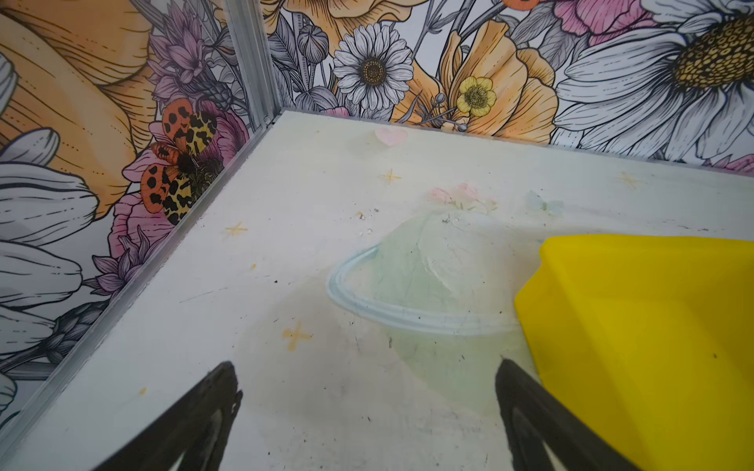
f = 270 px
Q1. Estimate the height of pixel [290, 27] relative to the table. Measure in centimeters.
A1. Its height is 10.3 cm.

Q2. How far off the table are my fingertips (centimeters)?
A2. I'd estimate 12.1 cm.

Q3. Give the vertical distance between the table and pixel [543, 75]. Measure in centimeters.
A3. It's 8.1 cm up.

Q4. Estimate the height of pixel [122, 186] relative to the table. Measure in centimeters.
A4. It's 3.8 cm up.

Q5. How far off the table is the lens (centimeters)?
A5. The camera is at 22.6 cm.

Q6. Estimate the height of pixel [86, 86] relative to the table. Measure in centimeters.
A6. Its height is 12.1 cm.

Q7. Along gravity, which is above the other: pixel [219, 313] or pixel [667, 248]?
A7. Pixel [667, 248] is higher.

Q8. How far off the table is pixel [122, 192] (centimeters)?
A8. It's 3.4 cm up.

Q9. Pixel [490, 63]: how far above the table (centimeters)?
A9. It's 8.7 cm up.

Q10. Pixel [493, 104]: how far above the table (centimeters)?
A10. Its height is 3.3 cm.

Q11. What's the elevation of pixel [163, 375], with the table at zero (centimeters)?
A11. Its height is 0.0 cm.

